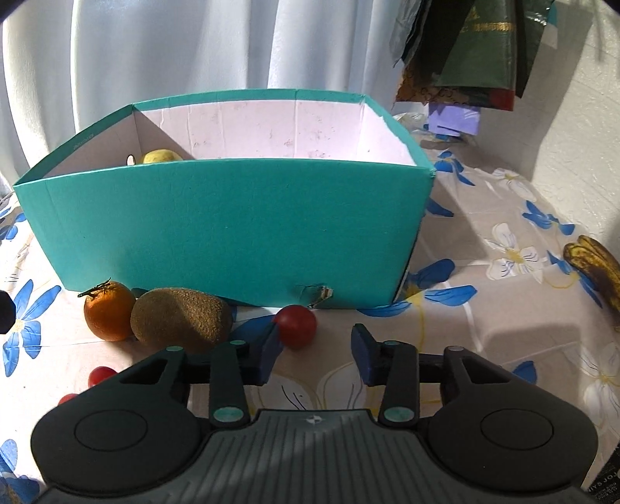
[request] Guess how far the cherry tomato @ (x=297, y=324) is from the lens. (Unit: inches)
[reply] 6.4
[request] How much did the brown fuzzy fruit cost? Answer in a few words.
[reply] Can't tell from the photo.
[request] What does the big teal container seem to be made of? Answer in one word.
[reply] Cardboard
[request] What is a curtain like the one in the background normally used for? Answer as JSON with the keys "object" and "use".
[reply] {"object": "curtain", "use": "covering a window to block light or give privacy"}
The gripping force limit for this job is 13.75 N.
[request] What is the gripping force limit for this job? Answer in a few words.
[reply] 13.75 N
